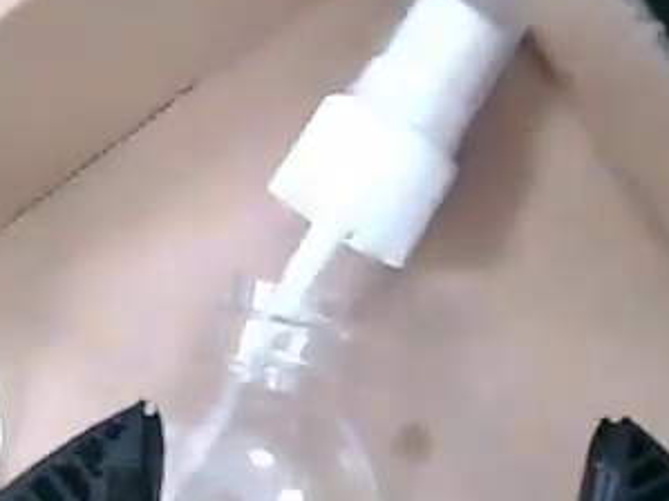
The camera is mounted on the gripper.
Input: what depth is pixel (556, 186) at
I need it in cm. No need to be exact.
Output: 17
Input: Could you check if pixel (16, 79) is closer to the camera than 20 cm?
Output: Yes.
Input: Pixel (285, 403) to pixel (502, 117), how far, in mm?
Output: 61
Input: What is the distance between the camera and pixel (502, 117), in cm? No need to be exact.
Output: 17
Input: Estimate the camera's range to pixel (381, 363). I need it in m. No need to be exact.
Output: 0.17
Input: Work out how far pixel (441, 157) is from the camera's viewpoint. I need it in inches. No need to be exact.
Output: 6
